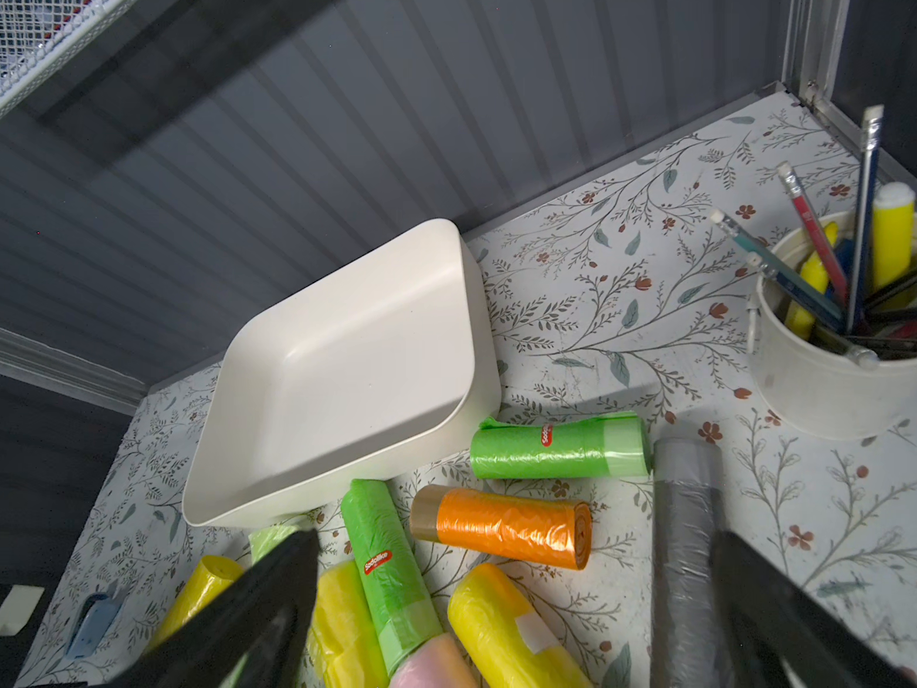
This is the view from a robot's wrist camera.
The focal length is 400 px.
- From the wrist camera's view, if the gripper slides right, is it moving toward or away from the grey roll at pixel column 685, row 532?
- Toward
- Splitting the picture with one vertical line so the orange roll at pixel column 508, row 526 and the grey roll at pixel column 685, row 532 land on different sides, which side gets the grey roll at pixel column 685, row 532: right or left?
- Right
